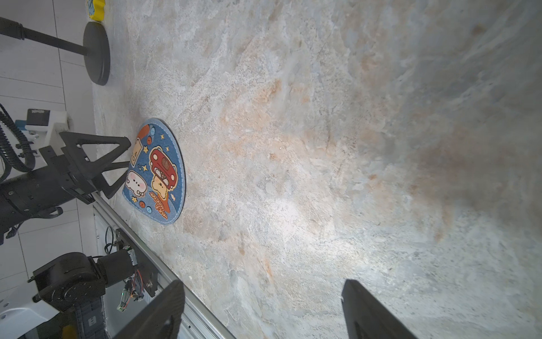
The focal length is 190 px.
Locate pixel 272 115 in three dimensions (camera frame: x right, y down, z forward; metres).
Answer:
(0.009, -0.059, 0.196)

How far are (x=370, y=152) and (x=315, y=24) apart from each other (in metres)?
0.110

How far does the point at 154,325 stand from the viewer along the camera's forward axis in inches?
2.69

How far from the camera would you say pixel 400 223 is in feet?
0.471

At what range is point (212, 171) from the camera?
0.262m

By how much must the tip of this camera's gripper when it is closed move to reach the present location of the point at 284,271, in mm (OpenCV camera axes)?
(22, 49, 119)

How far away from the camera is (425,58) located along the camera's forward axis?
124mm

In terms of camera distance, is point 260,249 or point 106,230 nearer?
point 260,249

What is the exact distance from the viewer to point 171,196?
33.2cm

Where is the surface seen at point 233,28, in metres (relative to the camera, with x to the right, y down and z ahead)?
(-0.033, -0.153, 0.209)

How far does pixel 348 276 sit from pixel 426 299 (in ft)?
0.178

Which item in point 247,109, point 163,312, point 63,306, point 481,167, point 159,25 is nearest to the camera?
point 163,312

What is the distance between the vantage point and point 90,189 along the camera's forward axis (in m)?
0.296

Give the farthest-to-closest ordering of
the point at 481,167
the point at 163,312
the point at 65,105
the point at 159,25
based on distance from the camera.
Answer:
the point at 65,105 → the point at 159,25 → the point at 481,167 → the point at 163,312

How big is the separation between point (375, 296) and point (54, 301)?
1.622 ft

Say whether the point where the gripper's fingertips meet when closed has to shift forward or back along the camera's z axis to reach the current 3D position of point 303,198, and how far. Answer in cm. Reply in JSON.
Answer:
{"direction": "forward", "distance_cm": 9.3}

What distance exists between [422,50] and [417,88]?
0.021 meters

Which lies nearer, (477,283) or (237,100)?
(477,283)

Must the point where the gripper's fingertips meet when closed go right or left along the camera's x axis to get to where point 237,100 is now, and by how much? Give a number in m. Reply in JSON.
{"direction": "left", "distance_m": 0.032}

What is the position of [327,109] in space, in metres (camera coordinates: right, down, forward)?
(0.054, -0.054, 0.163)

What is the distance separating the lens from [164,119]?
0.317 metres

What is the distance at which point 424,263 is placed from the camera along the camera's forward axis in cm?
13.8

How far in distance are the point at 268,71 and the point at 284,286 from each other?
218 millimetres

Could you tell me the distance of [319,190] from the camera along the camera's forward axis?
0.177 meters

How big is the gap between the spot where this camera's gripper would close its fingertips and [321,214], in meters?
0.101

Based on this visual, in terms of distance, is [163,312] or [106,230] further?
[106,230]

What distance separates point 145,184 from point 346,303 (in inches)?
15.88
